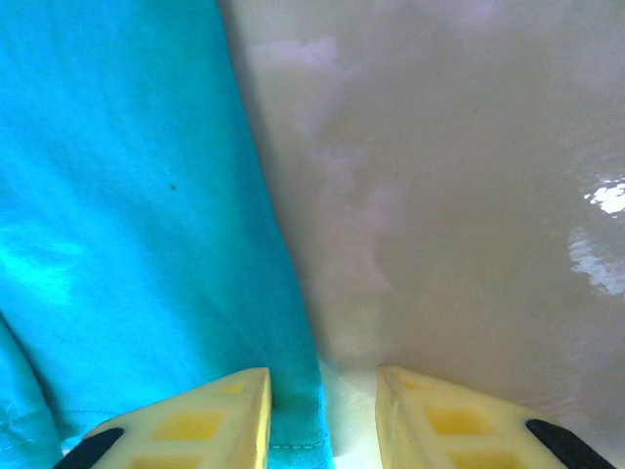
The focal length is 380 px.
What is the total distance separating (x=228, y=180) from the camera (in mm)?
83

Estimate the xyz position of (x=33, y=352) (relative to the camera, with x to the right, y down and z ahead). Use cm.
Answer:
(-9.2, 3.8, 12.3)

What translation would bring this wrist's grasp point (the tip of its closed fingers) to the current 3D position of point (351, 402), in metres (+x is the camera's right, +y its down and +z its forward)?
(0.007, 0.005, 0.002)

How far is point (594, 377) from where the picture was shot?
7.4cm

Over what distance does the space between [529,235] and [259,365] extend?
2.69 inches

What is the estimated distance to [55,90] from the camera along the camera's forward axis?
0.291 ft

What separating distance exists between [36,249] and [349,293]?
90mm

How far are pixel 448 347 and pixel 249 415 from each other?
4.3cm

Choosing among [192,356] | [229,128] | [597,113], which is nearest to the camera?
[597,113]

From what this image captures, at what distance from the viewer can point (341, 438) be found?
0.101 meters

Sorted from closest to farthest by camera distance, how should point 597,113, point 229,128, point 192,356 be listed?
1. point 597,113
2. point 229,128
3. point 192,356

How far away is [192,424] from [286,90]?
6.6 centimetres

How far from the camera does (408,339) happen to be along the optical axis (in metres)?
0.084

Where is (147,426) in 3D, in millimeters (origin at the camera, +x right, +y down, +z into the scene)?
(-29, 33, 65)

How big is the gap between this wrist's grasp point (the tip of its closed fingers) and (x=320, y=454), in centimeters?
2.5

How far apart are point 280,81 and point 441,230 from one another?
0.042 metres

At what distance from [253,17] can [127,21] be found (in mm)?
28

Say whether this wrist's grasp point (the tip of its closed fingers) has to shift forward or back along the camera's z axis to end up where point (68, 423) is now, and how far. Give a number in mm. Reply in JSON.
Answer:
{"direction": "forward", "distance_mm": 38}

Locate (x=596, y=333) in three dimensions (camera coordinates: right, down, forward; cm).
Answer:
(5.3, 1.9, 7.1)

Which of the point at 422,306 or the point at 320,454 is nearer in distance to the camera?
the point at 422,306

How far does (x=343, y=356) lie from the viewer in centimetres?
9.1

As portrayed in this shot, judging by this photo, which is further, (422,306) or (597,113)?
(422,306)

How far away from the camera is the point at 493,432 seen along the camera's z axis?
6.2 cm

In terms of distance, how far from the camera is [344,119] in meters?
0.072

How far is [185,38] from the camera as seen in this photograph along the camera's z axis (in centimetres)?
7.5

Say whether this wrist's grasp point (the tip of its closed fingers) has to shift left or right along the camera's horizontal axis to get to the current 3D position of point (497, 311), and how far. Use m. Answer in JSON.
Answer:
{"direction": "right", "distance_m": 0.035}

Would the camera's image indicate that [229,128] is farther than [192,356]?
No
